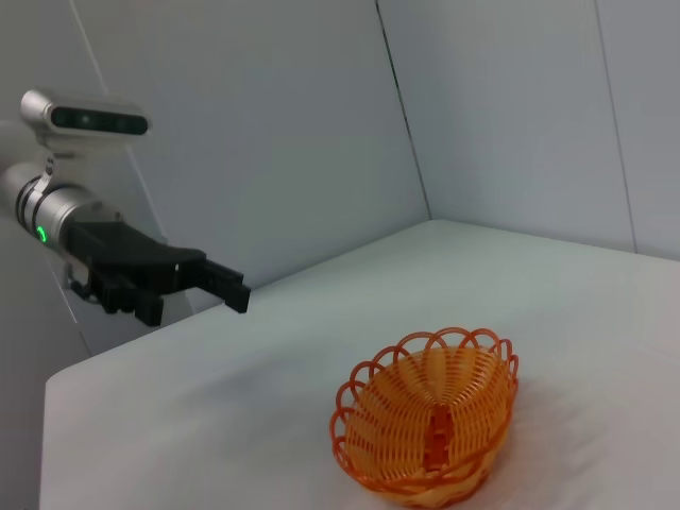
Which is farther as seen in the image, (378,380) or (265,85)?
(265,85)

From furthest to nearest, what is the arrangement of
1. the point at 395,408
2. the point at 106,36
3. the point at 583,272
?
the point at 106,36 → the point at 583,272 → the point at 395,408

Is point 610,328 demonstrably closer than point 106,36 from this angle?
Yes

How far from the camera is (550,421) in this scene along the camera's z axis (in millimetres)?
433

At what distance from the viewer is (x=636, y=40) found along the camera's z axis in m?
0.554

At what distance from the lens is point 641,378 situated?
449 mm

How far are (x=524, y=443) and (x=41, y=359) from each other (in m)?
0.909

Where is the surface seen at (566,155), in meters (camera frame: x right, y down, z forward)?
(0.235, -0.108, 0.691)

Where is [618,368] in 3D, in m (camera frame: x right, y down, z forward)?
(0.197, 0.081, 0.470)

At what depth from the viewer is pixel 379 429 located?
0.454 metres

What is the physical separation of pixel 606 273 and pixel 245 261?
0.494 metres

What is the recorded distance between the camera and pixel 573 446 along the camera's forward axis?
1.318 ft

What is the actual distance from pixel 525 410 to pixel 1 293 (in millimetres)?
899

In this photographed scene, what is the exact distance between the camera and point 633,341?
49.9cm

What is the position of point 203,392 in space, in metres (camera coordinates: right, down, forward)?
(-0.142, 0.135, 0.639)

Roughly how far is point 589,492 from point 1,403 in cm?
100.5

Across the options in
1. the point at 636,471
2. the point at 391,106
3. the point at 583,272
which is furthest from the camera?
the point at 391,106

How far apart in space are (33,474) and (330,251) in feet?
2.134

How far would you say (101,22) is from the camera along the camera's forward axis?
800mm

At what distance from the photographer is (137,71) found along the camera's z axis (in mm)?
825

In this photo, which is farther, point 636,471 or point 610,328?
point 610,328

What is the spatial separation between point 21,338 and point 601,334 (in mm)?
915

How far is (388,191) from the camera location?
0.985 metres
